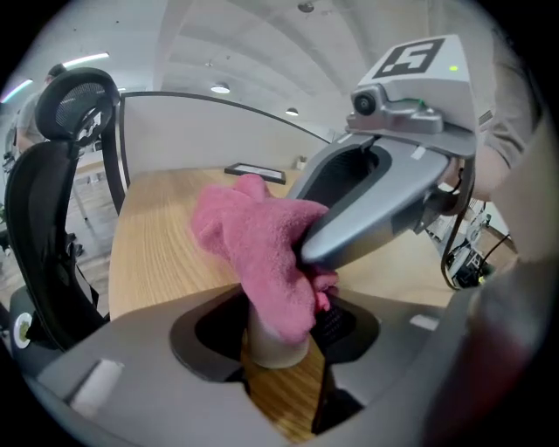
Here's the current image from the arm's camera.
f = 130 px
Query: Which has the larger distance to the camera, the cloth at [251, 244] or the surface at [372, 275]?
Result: The surface at [372, 275].
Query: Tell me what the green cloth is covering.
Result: The cloth is actually pink, and it is draped over a pale, cup-like object.
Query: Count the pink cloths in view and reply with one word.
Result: One
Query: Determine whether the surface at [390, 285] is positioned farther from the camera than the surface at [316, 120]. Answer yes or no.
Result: No.
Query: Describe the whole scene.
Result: A pink cloth is held between the jaws of grey grippers above a wooden table, partly covering a pale cylindrical object. A black office chair stands to the left, and a low partition runs along the back of the table. The room looks like an office or lab with a white ceiling and bright lights.
